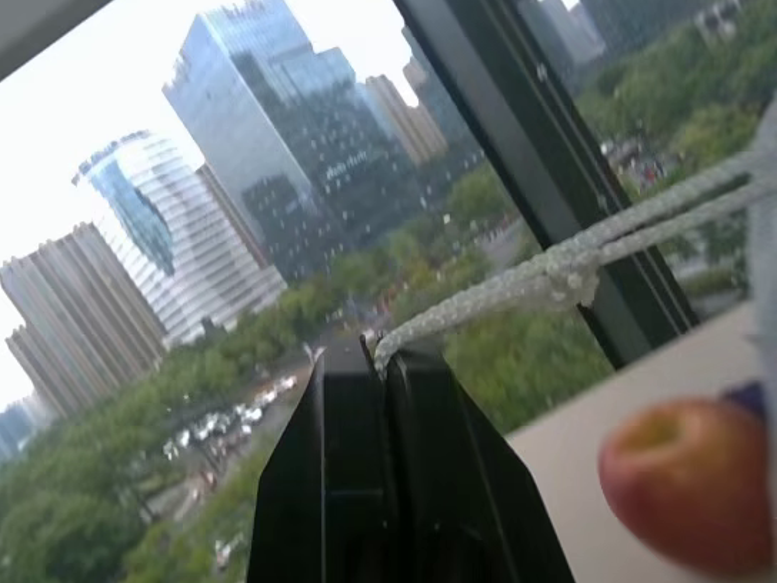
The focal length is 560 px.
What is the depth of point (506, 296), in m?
0.09
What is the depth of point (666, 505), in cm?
24.8
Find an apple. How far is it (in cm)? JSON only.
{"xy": [683, 467], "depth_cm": 24.1}
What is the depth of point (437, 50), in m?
0.85
